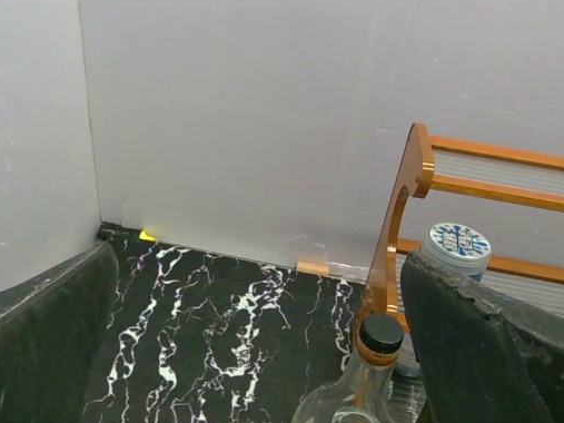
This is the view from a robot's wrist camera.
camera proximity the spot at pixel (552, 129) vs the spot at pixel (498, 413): spot at pixel (498, 413)
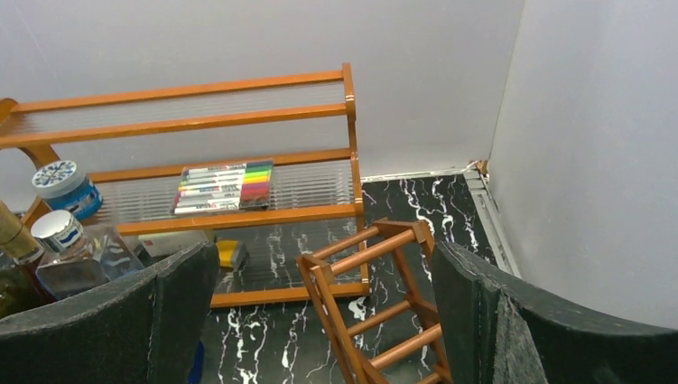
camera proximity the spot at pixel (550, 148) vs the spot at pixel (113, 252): spot at pixel (113, 252)
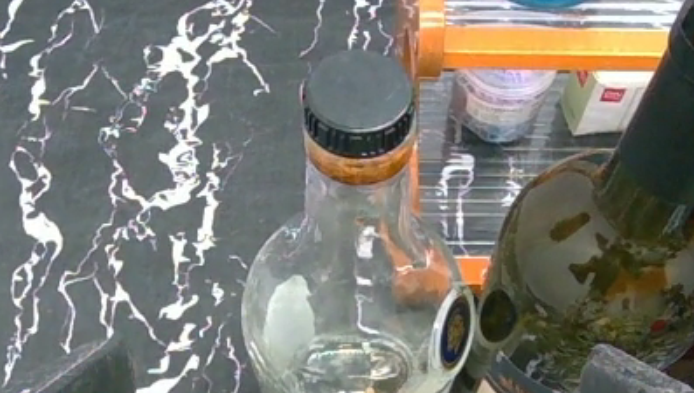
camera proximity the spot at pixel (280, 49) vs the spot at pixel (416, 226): spot at pixel (416, 226)
